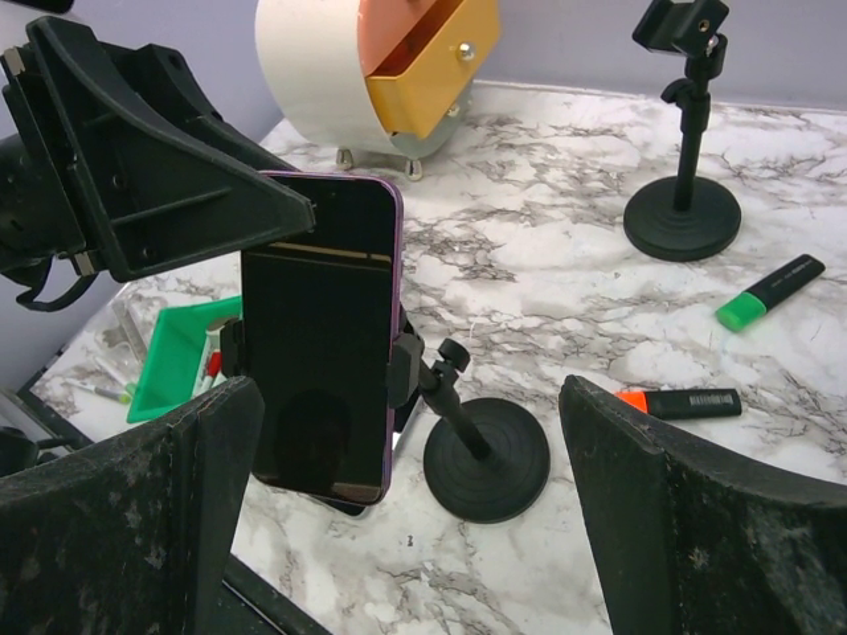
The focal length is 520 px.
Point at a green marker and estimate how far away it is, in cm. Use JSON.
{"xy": [784, 283], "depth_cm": 46.3}
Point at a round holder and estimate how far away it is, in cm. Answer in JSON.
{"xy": [492, 490], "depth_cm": 43.4}
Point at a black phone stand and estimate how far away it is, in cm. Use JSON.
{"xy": [486, 455], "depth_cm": 44.8}
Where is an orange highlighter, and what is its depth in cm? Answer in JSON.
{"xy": [716, 402], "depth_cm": 42.3}
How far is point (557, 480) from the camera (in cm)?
43.8
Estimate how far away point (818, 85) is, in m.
0.579
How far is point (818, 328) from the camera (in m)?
0.446
